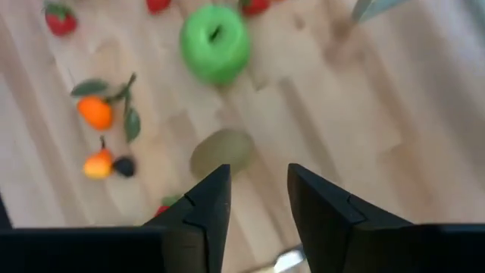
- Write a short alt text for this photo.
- Black gripper above fruit on a wooden surface
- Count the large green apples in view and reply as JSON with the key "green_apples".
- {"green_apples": 1}
- left/right distance from the fingertips to the kiwi seen at 222,152
Use centimetres.
- 3.0 centimeters to the left to line up with the kiwi seen at 222,152.
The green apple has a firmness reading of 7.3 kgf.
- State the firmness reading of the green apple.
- 7.3 kgf
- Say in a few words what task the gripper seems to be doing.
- Picking up fruit from a table
